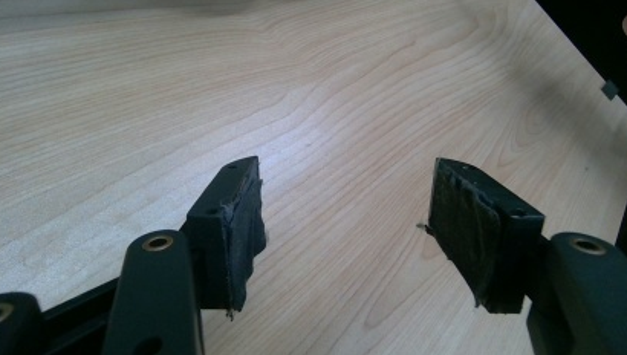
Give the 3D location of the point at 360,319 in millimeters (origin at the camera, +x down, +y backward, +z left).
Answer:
(71, -167, -23)

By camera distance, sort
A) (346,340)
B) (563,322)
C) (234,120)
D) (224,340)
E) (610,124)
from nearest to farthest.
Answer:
(563,322) < (224,340) < (346,340) < (234,120) < (610,124)

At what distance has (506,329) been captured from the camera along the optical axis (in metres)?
0.20

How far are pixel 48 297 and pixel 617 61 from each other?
2.202 feet

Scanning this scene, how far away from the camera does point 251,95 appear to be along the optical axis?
0.19 metres

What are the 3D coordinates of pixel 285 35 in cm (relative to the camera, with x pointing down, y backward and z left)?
(-9.7, -22.7, 1.9)

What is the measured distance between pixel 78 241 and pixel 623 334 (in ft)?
0.52

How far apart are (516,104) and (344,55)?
0.20 metres

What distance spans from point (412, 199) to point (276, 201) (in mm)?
94

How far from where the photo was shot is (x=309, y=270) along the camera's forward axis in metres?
0.17

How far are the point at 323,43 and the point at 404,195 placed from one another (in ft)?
0.40

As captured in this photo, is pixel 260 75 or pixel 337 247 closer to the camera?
pixel 337 247

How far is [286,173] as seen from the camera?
0.599ft

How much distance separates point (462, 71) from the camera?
31.0 cm

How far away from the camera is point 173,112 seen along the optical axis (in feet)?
0.55

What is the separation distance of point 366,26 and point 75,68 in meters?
0.21

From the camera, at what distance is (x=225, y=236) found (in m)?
0.07

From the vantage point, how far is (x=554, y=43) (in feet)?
1.47

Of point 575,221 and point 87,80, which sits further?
point 575,221

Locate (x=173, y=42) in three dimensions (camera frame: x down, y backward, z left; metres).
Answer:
(-0.076, -0.186, 0.079)

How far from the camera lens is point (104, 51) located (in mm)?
166

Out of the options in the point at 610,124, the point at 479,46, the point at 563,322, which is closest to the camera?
the point at 563,322

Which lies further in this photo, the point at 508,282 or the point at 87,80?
the point at 87,80
